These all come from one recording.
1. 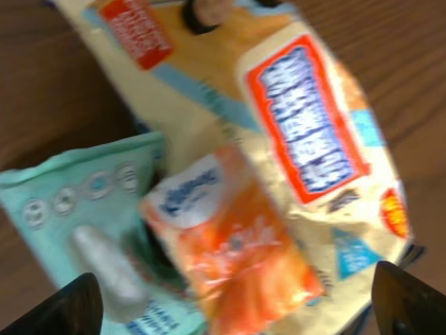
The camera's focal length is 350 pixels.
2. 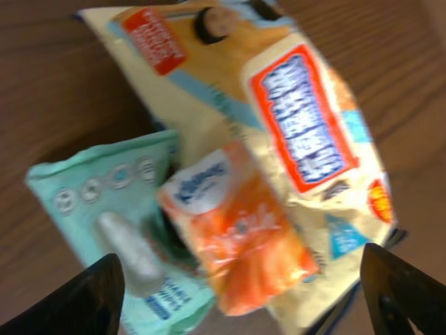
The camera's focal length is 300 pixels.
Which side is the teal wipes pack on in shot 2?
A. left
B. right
A.
